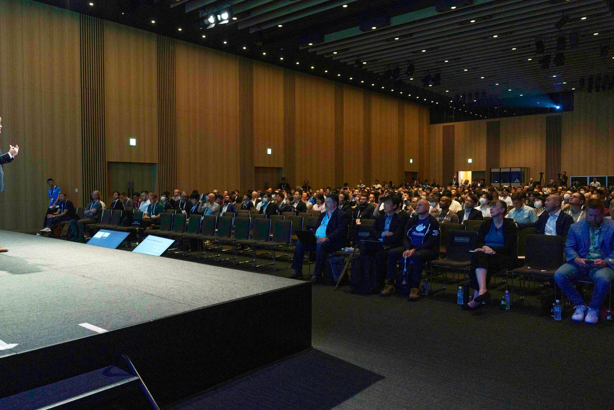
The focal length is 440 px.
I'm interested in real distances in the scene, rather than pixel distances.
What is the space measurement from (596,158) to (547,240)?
20.5 metres

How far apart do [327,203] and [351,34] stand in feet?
25.4

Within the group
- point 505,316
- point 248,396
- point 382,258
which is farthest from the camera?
point 382,258

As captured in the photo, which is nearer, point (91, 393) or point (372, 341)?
point (91, 393)

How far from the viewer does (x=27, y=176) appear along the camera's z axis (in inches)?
439

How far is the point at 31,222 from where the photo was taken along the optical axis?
37.2ft

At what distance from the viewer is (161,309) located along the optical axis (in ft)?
8.64

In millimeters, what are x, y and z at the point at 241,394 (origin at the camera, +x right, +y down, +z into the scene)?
(-414, 1196, 2816)

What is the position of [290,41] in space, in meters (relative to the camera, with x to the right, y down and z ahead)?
(-0.54, -5.11, 13.74)

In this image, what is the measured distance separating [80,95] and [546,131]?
2184 centimetres

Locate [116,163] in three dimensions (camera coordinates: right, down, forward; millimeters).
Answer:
(-5655, -1240, 12949)

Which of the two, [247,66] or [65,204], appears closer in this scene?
[65,204]

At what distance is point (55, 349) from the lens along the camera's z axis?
2.04 metres

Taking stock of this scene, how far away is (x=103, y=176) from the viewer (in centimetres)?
1254

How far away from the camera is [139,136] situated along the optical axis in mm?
13310

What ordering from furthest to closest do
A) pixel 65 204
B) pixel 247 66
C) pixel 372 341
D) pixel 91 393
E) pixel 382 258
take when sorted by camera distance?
1. pixel 247 66
2. pixel 65 204
3. pixel 382 258
4. pixel 372 341
5. pixel 91 393

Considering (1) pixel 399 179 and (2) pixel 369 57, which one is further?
(1) pixel 399 179

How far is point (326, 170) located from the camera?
19748 millimetres

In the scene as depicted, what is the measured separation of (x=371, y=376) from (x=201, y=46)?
13894mm

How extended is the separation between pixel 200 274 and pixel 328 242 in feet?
9.30

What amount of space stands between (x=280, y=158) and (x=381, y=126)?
7.48 metres

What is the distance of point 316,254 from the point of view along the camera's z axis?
6.45 metres

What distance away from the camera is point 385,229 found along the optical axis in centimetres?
609
